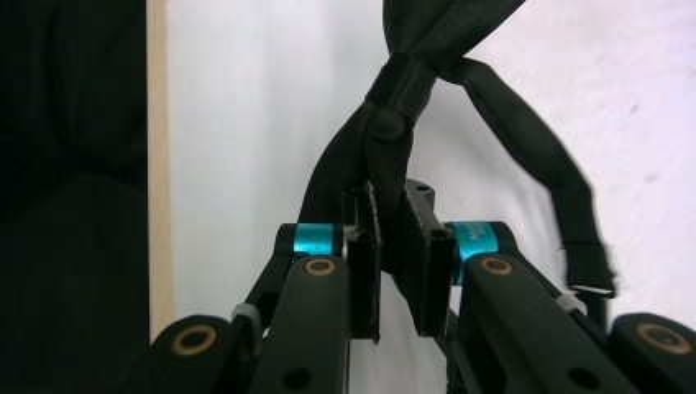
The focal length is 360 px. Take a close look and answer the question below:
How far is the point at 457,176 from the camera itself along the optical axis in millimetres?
143

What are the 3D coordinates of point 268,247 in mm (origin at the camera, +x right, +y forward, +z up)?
(-30, 133, -19)

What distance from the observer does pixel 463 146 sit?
146 mm

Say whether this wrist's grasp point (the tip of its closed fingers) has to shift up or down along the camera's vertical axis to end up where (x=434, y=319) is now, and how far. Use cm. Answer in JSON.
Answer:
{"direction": "down", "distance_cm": 2.2}

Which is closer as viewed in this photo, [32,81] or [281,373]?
[281,373]

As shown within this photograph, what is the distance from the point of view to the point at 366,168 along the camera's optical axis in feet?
0.290

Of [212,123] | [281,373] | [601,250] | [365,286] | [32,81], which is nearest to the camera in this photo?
[281,373]

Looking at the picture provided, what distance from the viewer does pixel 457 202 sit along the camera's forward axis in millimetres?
139

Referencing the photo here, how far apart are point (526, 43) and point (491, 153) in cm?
5.9

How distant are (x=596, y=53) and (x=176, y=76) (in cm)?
18.8

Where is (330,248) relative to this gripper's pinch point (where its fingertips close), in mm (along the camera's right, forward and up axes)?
(-13, -32, -5)

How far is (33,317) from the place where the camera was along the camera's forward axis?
24.2 cm

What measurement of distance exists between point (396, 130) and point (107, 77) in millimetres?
316

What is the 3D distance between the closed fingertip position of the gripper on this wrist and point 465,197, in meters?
0.047

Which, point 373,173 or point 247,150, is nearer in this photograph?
point 373,173

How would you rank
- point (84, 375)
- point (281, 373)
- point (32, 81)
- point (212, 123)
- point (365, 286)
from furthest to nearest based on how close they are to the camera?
1. point (32, 81)
2. point (84, 375)
3. point (212, 123)
4. point (365, 286)
5. point (281, 373)

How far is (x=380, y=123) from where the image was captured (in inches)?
3.42

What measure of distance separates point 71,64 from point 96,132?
57 mm

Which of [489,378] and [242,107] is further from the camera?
[242,107]

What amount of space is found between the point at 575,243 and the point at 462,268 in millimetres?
67

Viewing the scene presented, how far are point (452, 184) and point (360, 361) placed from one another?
0.074 meters

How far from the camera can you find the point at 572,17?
0.548 feet

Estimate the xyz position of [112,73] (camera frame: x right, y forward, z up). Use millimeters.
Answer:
(-201, 302, 105)

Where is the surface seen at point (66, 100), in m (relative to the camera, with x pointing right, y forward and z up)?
(-0.236, 0.296, 0.080)

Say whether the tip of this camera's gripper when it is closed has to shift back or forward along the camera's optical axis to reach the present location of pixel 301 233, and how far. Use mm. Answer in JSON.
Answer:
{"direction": "back", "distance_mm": 27}

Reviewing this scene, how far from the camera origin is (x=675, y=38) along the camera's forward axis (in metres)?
0.165

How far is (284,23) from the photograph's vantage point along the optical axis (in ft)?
0.528
